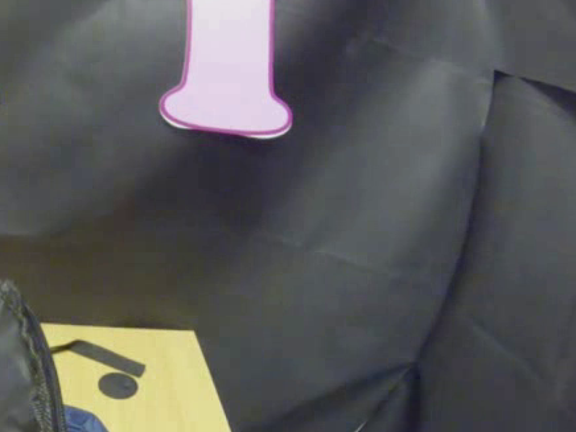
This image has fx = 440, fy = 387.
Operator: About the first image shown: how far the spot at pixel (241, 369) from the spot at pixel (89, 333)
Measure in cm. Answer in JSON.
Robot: {"estimate_cm": 27.5}
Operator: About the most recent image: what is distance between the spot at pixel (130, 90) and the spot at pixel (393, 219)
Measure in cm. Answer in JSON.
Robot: {"estimate_cm": 43.3}
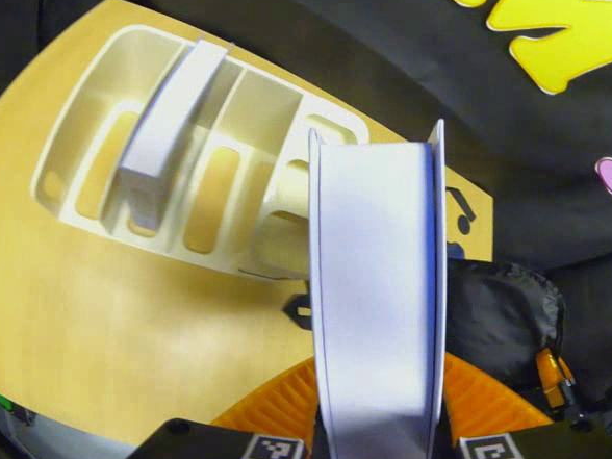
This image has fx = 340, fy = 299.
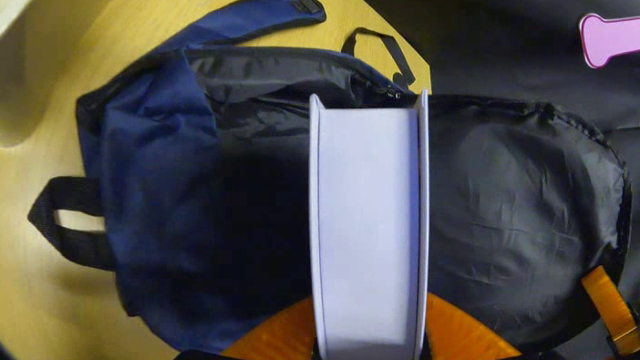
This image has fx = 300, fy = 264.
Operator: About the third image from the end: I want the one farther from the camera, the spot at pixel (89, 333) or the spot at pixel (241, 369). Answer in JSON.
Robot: {"estimate": "spot at pixel (241, 369)"}
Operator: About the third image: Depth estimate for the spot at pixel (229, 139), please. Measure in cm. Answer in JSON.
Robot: {"estimate_cm": 21.6}
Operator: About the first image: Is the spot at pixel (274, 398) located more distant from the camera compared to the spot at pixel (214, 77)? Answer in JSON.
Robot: {"estimate": true}
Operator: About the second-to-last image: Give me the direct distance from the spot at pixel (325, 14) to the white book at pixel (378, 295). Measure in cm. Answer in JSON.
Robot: {"estimate_cm": 50.3}
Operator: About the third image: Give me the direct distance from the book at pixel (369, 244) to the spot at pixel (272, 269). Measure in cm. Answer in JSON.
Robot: {"estimate_cm": 15.1}
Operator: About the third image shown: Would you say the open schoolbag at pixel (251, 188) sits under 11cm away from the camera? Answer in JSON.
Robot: {"estimate": false}
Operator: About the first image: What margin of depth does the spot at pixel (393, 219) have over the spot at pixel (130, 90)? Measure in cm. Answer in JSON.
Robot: {"estimate_cm": 17.5}
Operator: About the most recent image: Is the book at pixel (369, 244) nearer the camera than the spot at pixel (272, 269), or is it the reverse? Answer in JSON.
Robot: {"estimate": "book at pixel (369, 244)"}
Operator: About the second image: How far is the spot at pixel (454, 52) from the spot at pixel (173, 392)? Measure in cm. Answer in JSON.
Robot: {"estimate_cm": 71.3}
